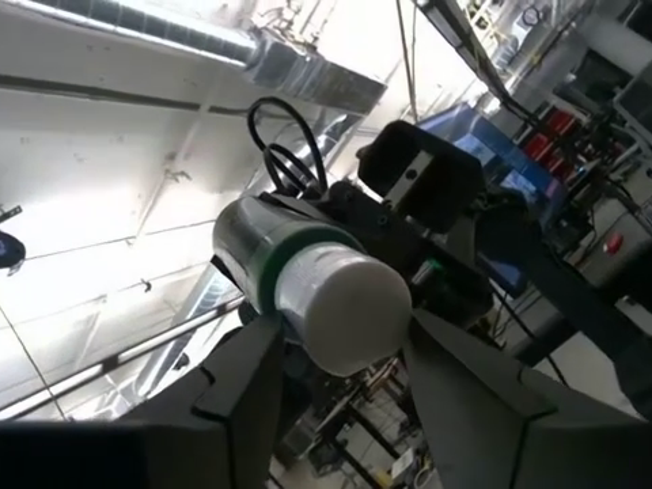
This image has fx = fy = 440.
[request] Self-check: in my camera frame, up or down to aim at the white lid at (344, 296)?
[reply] Up
